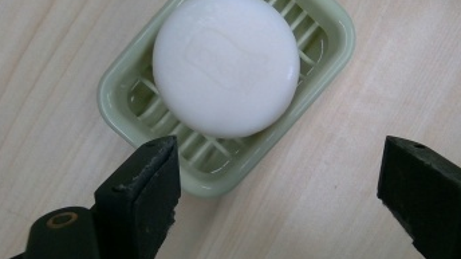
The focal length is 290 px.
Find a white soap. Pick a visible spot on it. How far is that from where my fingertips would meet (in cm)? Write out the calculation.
Where the fingertips would meet: at (281, 152), depth ≈ 11.2 cm
White soap: at (225, 61), depth ≈ 12.3 cm
Ahead = object depth - fingertip depth = 12.3 - 11.2 = 1.1 cm
Right of the fingertips ≈ -2.2 cm
Down from the fingertips ≈ -3.8 cm
Straight-line distance = √(ahead² + right² + down²) = √(1.1² + (-2.2)² + (-3.8)²) = 4.5 cm
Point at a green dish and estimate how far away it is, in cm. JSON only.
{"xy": [330, 48], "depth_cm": 15.5}
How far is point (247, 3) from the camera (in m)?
0.125
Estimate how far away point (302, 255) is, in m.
0.184
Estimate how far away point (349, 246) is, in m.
0.187
